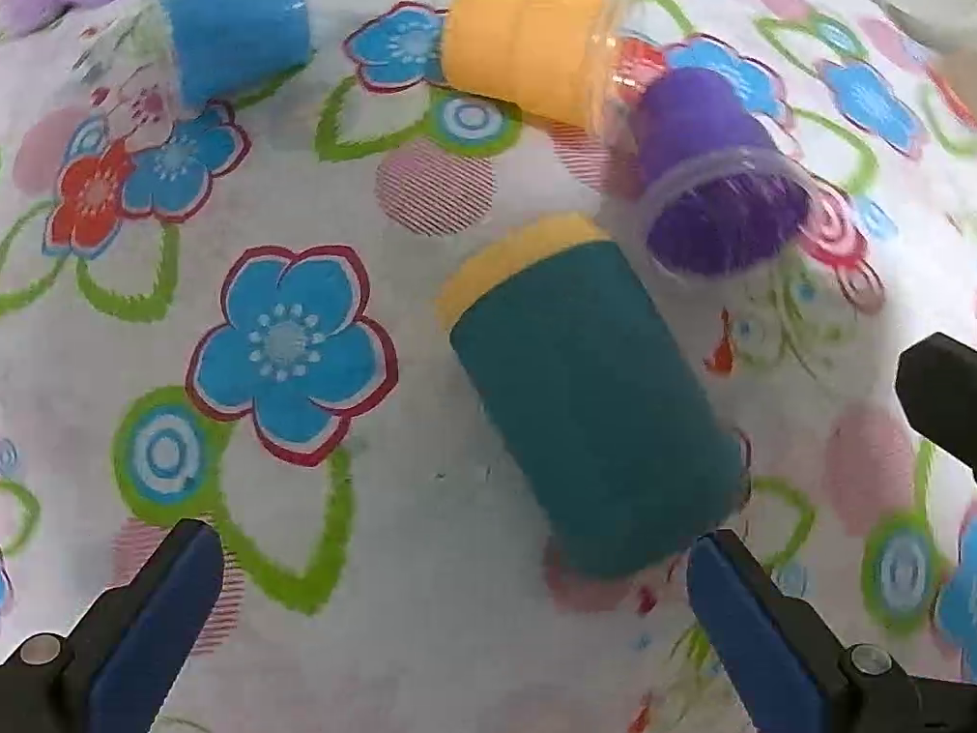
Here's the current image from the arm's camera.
which of the teal cup at (582, 401) and the orange cup at (533, 53) does the camera see from farther away
Tell me briefly.
Answer: The orange cup, by depth.
Do you know how wide the teal cup at (582, 401) is? Tell me briefly.
Answer: It measures about 6 centimetres.
What's the distance from my viewpoint to the blue cup at (234, 34)? Tell me briefly.
Answer: I'd say 25 centimetres.
